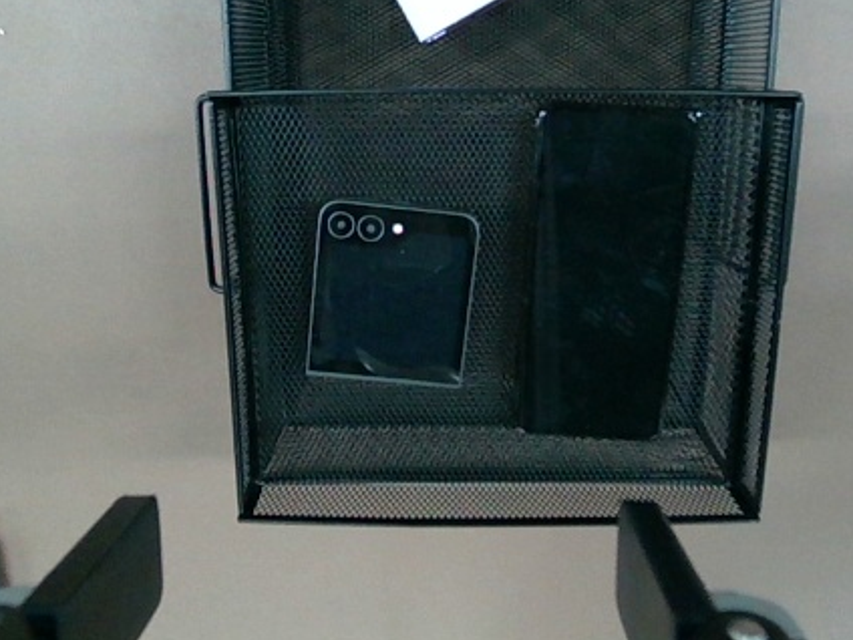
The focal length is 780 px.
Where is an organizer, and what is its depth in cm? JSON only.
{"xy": [763, 155], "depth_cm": 35.0}
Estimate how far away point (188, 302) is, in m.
0.500
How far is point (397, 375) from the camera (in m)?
0.365
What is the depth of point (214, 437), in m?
0.521
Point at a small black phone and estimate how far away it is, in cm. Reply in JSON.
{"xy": [393, 290], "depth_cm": 35.6}
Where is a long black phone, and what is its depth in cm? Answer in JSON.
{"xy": [610, 270], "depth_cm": 35.2}
